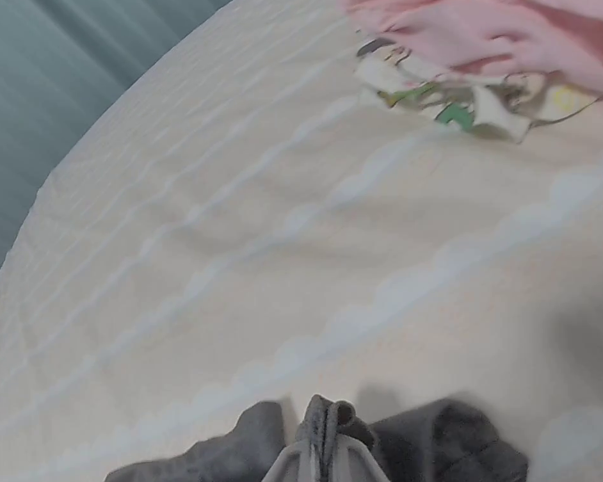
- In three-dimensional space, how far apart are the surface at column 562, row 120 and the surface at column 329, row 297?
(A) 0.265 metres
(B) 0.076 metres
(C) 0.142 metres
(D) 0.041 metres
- (C) 0.142 metres
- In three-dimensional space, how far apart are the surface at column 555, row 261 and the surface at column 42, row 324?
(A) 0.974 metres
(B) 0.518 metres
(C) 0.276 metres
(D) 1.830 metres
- (B) 0.518 metres
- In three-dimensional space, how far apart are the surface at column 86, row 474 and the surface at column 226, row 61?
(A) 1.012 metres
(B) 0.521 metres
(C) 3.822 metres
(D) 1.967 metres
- (B) 0.521 metres
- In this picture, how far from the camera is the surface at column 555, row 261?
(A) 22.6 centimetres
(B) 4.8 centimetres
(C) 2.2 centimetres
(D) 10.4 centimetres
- (D) 10.4 centimetres
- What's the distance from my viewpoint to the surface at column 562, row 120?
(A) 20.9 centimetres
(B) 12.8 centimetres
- (B) 12.8 centimetres
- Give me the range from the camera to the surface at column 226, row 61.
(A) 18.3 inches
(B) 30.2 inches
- (A) 18.3 inches
